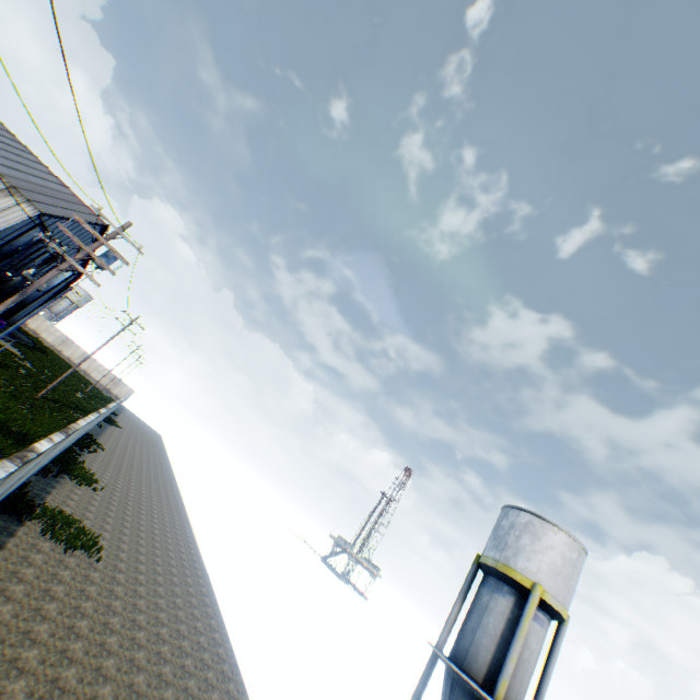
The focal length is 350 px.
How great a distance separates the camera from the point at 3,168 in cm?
3275

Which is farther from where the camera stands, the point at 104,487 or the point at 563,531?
the point at 104,487

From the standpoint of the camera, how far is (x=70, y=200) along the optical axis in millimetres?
40562

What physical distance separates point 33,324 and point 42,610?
3062 inches

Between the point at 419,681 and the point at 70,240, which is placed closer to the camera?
the point at 419,681

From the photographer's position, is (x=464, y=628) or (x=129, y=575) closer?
(x=129, y=575)

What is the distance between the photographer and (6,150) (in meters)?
36.0

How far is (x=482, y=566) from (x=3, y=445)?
915 inches

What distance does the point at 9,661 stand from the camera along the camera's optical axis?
7.45 m

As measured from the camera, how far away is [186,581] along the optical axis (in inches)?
706

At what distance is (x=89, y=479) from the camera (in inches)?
773

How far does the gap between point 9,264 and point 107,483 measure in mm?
29658

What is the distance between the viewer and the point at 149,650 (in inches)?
436

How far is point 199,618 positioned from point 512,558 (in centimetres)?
1450

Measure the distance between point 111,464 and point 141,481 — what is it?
10.6 feet

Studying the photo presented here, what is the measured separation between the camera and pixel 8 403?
20828 mm

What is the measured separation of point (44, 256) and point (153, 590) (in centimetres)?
4230

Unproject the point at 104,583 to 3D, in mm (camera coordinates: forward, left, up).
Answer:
(12484, 8759, -8329)

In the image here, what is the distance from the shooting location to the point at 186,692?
1060 centimetres

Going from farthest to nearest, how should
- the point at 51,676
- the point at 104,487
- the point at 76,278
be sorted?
the point at 76,278 → the point at 104,487 → the point at 51,676

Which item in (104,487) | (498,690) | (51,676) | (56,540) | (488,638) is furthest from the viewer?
(104,487)

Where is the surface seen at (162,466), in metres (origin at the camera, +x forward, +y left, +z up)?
(43.41, 23.26, -14.45)

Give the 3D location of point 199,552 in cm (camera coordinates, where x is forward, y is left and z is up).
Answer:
(2370, 1018, -1374)
